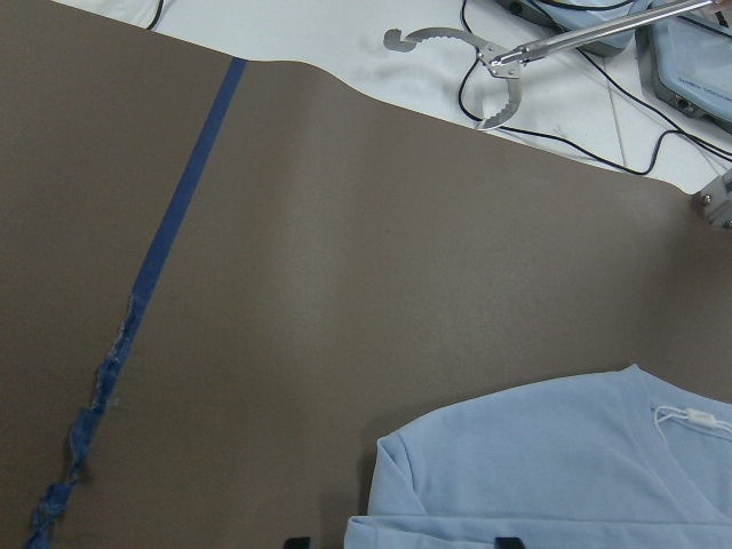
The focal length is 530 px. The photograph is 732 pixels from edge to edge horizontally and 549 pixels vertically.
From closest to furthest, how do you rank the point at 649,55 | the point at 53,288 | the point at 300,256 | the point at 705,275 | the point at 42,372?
the point at 42,372 < the point at 53,288 < the point at 300,256 < the point at 705,275 < the point at 649,55

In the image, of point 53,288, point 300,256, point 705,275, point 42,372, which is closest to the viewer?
point 42,372

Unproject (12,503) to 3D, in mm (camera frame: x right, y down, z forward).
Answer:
(-138, 88, 206)

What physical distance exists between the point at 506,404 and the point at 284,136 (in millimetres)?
211

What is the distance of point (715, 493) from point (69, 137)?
16.09 inches

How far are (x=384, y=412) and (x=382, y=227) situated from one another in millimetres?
115

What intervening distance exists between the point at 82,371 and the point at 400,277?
0.169 metres

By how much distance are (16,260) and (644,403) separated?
0.344 meters

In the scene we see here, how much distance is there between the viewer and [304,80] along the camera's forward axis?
0.370 meters

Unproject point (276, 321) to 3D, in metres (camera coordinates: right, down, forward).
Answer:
(-0.047, 0.023, 0.275)

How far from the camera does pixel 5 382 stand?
0.227 m

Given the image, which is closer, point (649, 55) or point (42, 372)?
point (42, 372)

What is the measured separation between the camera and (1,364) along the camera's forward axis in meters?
0.231

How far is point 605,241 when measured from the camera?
14.54 inches

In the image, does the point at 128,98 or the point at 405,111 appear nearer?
the point at 128,98

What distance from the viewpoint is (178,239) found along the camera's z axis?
28.4 centimetres

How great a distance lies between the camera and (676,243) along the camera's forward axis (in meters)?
0.387

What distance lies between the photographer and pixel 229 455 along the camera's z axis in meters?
0.236

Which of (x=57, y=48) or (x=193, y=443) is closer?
(x=193, y=443)

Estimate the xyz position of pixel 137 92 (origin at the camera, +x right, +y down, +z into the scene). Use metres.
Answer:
(-0.142, -0.115, 0.329)

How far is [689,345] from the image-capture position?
33.9 cm

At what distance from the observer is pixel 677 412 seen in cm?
31.0

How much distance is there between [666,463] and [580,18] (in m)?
0.595
